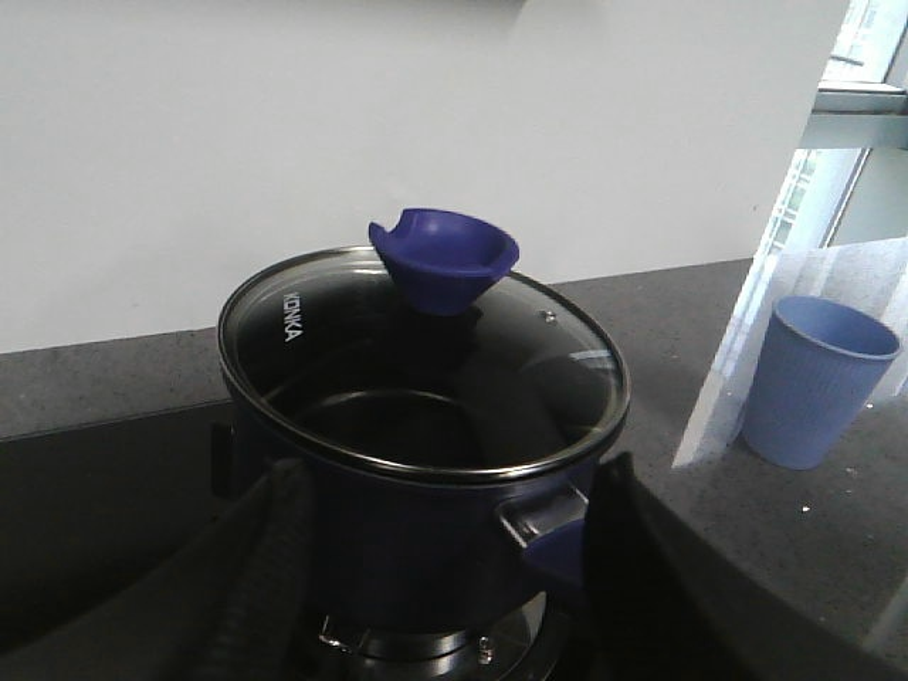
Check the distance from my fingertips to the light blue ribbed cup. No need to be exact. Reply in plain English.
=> Distance from the claw tips to the light blue ribbed cup is estimated at 16 inches.
